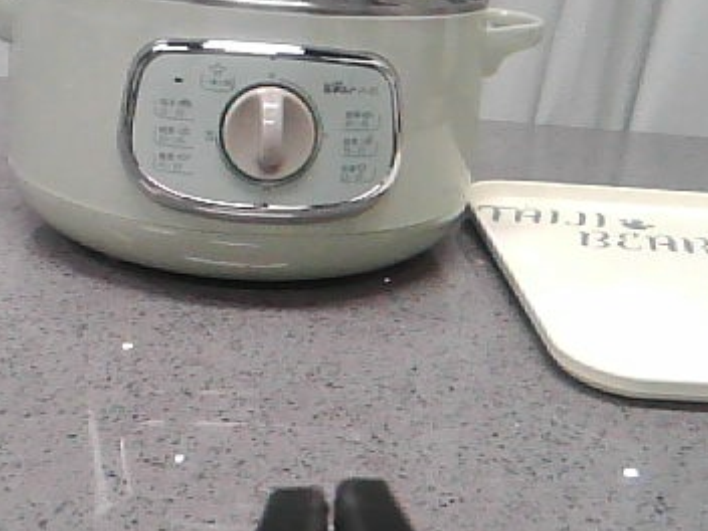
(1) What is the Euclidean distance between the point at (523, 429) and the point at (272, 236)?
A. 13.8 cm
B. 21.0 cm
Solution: A.
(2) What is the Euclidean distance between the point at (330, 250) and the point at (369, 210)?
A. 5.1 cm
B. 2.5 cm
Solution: B.
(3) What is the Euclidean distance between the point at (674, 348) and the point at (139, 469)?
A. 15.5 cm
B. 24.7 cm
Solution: B.
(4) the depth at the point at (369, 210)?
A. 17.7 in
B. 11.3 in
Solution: A.
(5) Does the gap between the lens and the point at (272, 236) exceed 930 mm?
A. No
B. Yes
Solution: A.
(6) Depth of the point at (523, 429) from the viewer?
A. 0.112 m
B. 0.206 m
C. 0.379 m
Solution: C.
